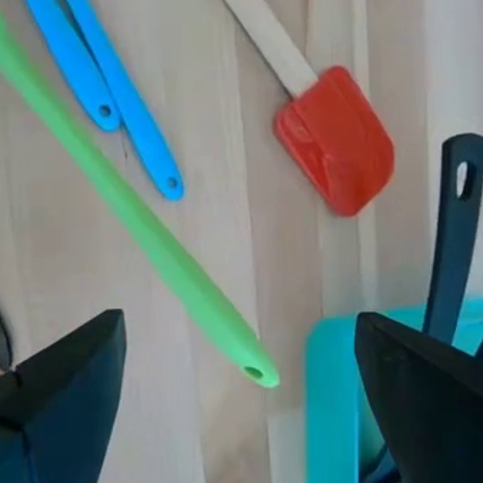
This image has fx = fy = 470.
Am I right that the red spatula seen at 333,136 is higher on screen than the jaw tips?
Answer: yes
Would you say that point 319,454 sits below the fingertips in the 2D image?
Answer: yes
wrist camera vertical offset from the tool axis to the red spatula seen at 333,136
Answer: up: 2.2 cm
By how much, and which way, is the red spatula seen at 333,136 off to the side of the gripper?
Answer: right: 7.4 cm
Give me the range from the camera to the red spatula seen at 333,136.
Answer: 30.0 cm
